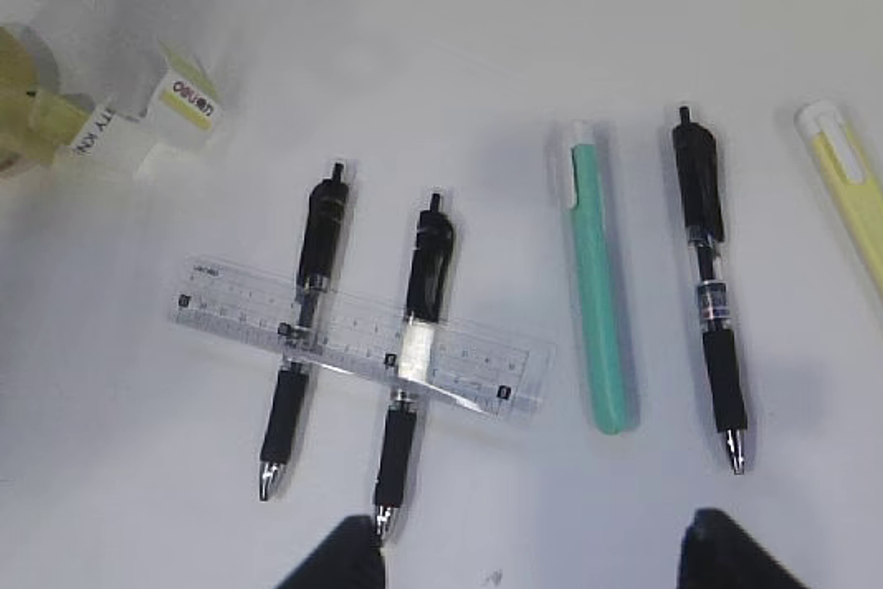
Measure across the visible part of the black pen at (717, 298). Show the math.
Actual size ≈ 14.5 cm
Endpoints: (690, 114), (743, 471)
Apparent size = √((743 - 690)² + (471 - 114)²) = 361 px
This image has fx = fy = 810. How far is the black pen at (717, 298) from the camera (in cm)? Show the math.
Depth = focal length × actual size / apparent size = 810 × 14.5 / 361 = 32.5 cm
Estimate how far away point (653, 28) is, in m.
0.34
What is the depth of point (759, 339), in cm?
31.0
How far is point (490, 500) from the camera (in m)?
0.32
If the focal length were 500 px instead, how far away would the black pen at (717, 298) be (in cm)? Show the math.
Depth = focal length × actual size / apparent size = 500 × 14.5 / 361 = 20.1 cm
